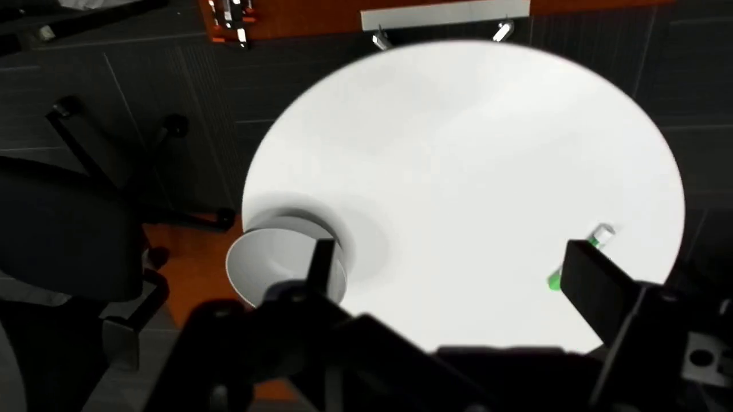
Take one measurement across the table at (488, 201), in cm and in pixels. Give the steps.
Actual size ~ 56.2 cm
Endpoints: (260, 144), (678, 249)
Size in the image = sqrt((678 - 260)**2 + (249 - 144)**2) = 431 px
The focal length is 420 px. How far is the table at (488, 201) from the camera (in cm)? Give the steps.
Distance from the camera = focal length * actual size / size in the image = 420 * 56.2 / 431 = 54.8 cm
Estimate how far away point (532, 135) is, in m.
0.49
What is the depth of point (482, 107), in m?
0.48
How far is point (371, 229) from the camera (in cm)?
59.9
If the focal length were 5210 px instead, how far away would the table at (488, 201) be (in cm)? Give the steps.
Distance from the camera = focal length * actual size / size in the image = 5210 * 56.2 / 431 = 679.4 cm
